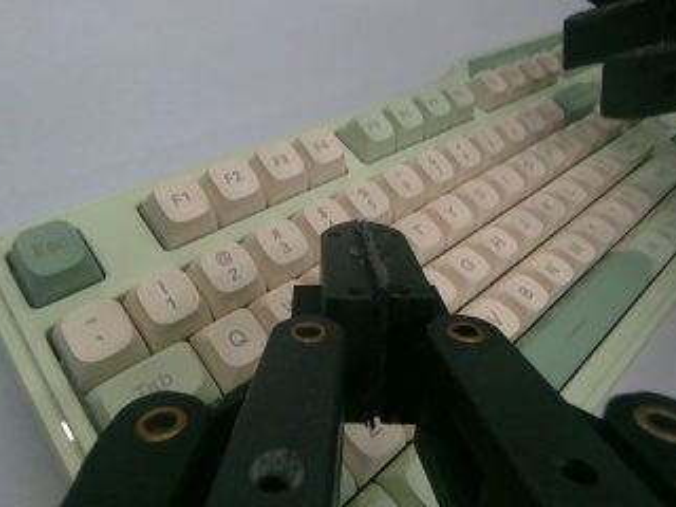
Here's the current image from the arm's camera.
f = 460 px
what depth is the spot at (379, 197) at
Tell me briefly.

Maybe 16.2 cm.

distance from camera to the keyboard at (212, 191)? Tell me briefly.

About 14.2 cm.

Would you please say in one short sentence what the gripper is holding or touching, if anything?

The gripper's jaws appear closed with nothing held between them, though I can't tell whether they are touching what is beneath them.

Check which of the spot at (584, 20) and the spot at (586, 385) is farther from the camera. Answer in a sentence.

The spot at (584, 20) is more distant.

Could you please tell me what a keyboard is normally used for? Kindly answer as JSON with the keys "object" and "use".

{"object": "keyboard", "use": "typing text and entering commands on a computer"}

What is the depth separation between the spot at (455, 106) and the spot at (362, 58), the farther of the two? Tell me briefly.

8.8 cm.

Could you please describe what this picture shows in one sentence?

A black gripper is seen in front of a pale green keyboard with cream and green keys, resting on a plain light surface.

